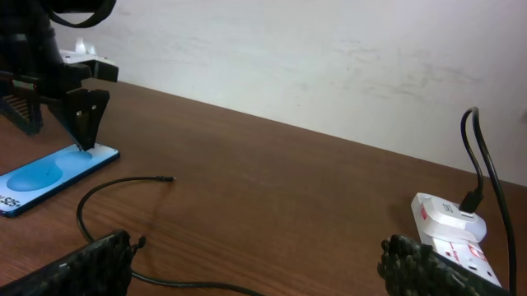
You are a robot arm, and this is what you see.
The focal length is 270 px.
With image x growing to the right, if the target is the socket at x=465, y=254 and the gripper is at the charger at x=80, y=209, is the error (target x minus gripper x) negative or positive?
Positive.

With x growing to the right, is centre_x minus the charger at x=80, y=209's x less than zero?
No.

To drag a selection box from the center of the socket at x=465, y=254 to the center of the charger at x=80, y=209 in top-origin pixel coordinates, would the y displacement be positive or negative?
Negative.

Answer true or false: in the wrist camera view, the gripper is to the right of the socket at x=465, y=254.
False.

